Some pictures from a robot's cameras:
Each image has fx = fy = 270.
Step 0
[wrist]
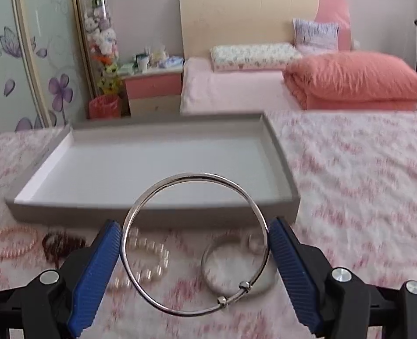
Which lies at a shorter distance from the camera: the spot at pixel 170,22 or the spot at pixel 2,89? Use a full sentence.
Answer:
Of the spot at pixel 170,22 and the spot at pixel 2,89, the camera is closer to the spot at pixel 2,89.
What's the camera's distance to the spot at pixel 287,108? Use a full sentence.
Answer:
The photo places the spot at pixel 287,108 at a depth of 1.2 m.
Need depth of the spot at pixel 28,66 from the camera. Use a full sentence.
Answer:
The estimated depth of the spot at pixel 28,66 from the camera is 1.3 m.
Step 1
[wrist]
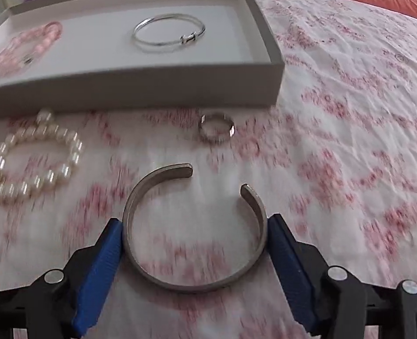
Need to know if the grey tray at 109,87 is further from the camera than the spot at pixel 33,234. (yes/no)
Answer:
Yes.
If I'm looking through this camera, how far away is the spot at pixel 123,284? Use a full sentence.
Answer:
In this image, the depth of the spot at pixel 123,284 is roughly 0.1 m.
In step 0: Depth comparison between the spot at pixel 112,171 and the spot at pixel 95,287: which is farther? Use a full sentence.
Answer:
Of the spot at pixel 112,171 and the spot at pixel 95,287, the one sitting further away is the spot at pixel 112,171.
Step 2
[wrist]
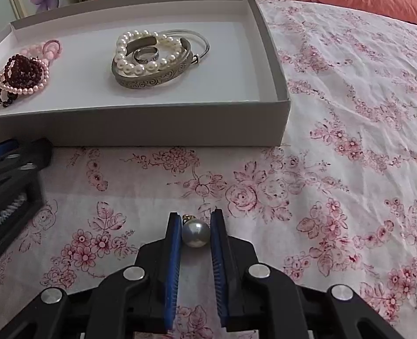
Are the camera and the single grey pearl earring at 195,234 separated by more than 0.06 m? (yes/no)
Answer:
Yes.
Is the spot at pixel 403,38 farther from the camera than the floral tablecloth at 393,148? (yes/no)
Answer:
Yes.
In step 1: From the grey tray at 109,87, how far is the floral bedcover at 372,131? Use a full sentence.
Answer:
The vector from the grey tray at 109,87 to the floral bedcover at 372,131 has a length of 0.2 m.
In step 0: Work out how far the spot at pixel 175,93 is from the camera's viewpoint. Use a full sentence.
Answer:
The depth of the spot at pixel 175,93 is 2.0 m.
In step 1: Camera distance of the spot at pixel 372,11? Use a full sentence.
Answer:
Looking through the camera, the spot at pixel 372,11 is about 0.3 m away.
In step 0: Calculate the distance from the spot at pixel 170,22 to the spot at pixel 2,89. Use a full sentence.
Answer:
As the crow flies, the spot at pixel 170,22 to the spot at pixel 2,89 is 1.4 m.
